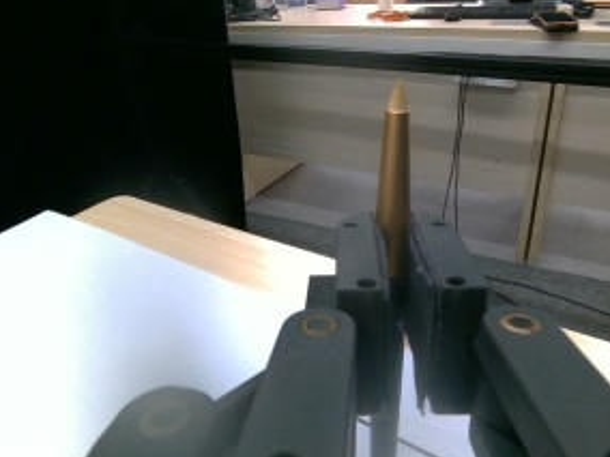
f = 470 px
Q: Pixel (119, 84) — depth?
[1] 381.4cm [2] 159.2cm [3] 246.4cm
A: [2]
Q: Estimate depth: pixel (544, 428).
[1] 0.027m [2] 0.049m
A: [2]
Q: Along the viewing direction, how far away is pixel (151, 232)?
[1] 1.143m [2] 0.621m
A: [2]
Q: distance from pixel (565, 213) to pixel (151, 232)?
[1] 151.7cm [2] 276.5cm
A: [1]
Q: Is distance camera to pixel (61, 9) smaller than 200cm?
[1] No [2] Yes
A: [2]
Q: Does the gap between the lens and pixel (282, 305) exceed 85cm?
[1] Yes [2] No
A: [2]
